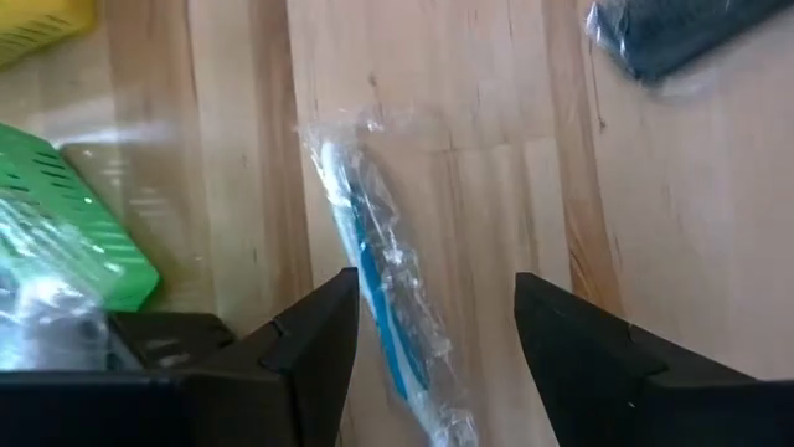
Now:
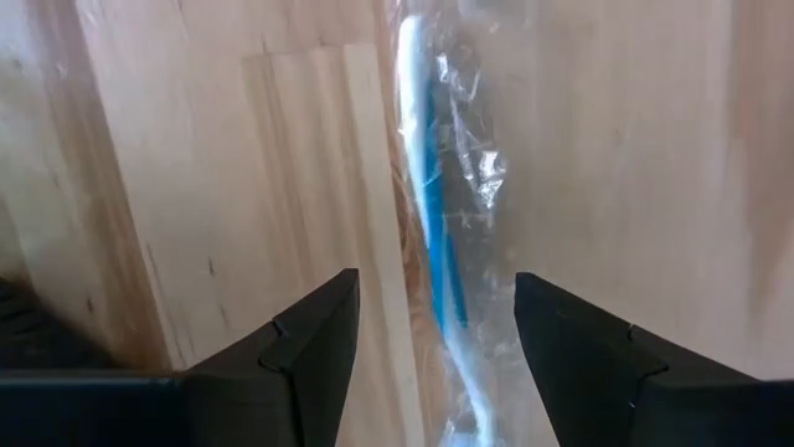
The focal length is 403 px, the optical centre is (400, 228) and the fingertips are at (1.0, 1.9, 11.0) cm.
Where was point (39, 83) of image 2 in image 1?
[257, 172]
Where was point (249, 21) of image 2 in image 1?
[440, 124]
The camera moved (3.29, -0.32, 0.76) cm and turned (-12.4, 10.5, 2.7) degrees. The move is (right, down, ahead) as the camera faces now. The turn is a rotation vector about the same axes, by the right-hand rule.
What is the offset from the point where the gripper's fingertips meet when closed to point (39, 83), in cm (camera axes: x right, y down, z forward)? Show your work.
In image 1: (257, 172)
Lens distortion: small
With the camera's turn undone = (257, 172) rotated by (12.4, -10.5, -2.7) degrees = (150, 79)
Parallax in x = 150 − 39 = 111 px
Pixels from centre = 150 − 400 = -250 px
Depth = (focal length × move right − pixels from centre × move ahead) ÷ parallax = (403 × 3.29 − (-250) × 0.76) ÷ 111 = (1325.87 − (-190)) ÷ 111 = 1515.87 ÷ 111 = 13.7 cm
Right of the camera = (x − centre x) × depth ÷ focal length = (39 − 400) × 13.7 ÷ 403 = -12.3 cm
Down from the camera = (y − centre y) × depth ÷ focal length = (83 − 228) × 13.7 ÷ 403 = -4.9 cm
From the fingertips = (right, down, depth) − fingertips = (-12.3, -4.9, 13.7) − (1.0, 1.9, 11.0) = (-13.3, -6.8, 2.7) cm
Between the fingers? no
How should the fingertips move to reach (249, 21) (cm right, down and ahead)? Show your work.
In image 1: (440, 124)
Lens distortion: small
With the camera's turn undone = (440, 124) rotated by (12.4, -10.5, -2.7) degrees = (358, 24)
Parallax in x = 358 − 249 = 109 px
Pixels from centre = 358 − 400 = -42 px
Depth = (focal length × move right − pixels from centre × move ahead) ÷ parallax = (403 × 3.29 − (-42) × 0.76) ÷ 109 = (1325.87 − (-31.92)) ÷ 109 = 1357.79 ÷ 109 = 12.5 cm
Right of the camera = (x − centre x) × depth ÷ focal length = (249 − 400) × 12.5 ÷ 403 = -4.7 cm
Down from the camera = (y − centre y) × depth ÷ focal length = (21 − 228) × 12.5 ÷ 403 = -6.4 cm
From the fingertips = (right, down, depth) − fingertips = (-4.7, -6.4, 12.5) − (1.0, 1.9, 11.0) = (-5.7, -8.3, 1.5) cm
Between the fingers? no
